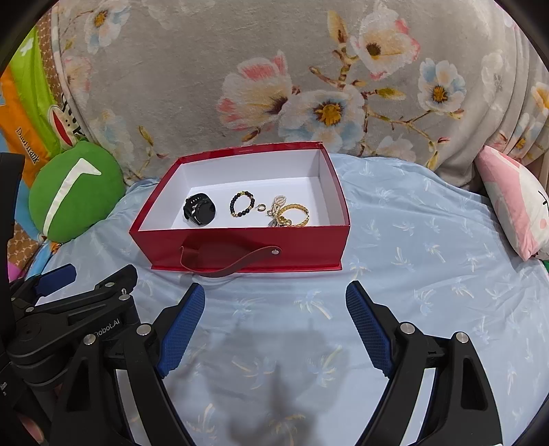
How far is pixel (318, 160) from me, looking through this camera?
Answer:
442 mm
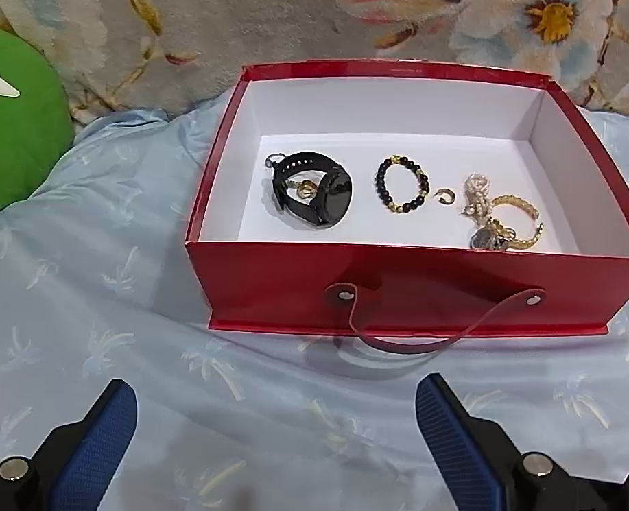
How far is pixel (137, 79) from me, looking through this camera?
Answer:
481 mm
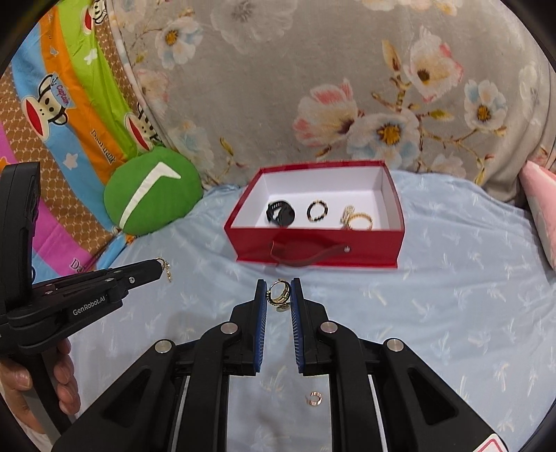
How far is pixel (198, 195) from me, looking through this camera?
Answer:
728 mm
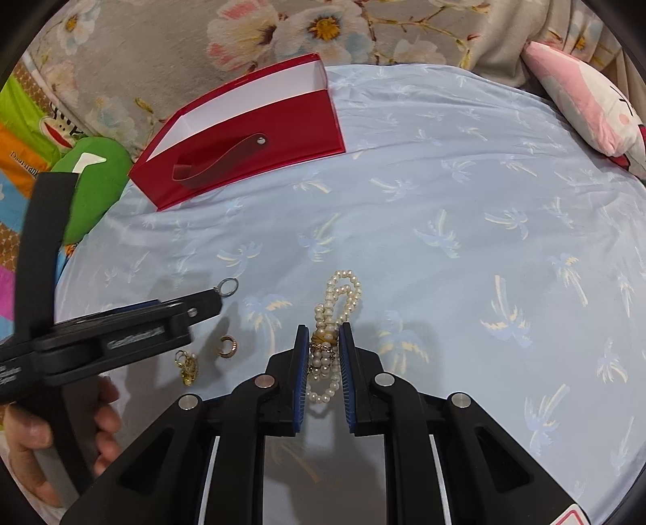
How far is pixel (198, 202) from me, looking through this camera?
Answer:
314 mm
